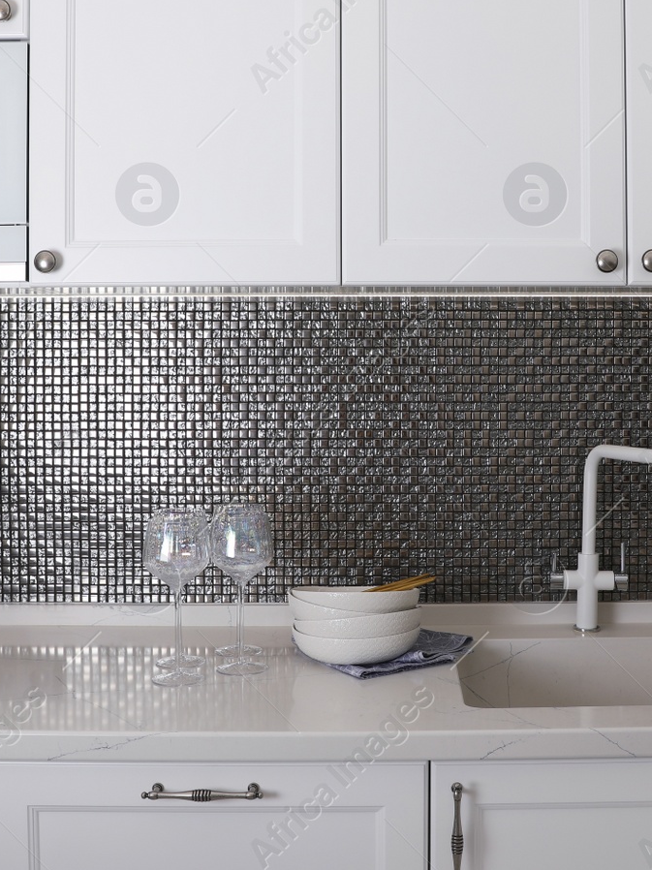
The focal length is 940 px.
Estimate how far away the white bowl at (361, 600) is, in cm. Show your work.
Edge pixels: (288, 602), (418, 602)
Physical span ~ 22.8 cm
Span in pixels = 418 - 288 = 130 px
Distance from the camera = focal length * physical span / span in pixels = 940 * 22.8 / 130 = 164.9 cm
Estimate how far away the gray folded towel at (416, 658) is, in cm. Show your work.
Edge pixels: (326, 665), (471, 638)
Physical span ~ 26.2 cm
Span in pixels = sqrt((471 - 326)**2 + (665 - 638)**2) = 147 px
Distance from the camera = focal length * physical span / span in pixels = 940 * 26.2 / 147 = 167.5 cm
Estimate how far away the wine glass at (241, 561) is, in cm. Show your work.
Edge pixels: (241, 503), (241, 676)
Physical span ~ 30.1 cm
Span in pixels = 676 - 503 = 173 px
Distance from the camera = focal length * physical span / span in pixels = 940 * 30.1 / 173 = 163.5 cm
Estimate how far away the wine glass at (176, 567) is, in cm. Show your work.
Edge pixels: (176, 508), (176, 685)
Physical span ~ 30.4 cm
Span in pixels = 685 - 508 = 177 px
Distance from the camera = focal length * physical span / span in pixels = 940 * 30.4 / 177 = 161.4 cm
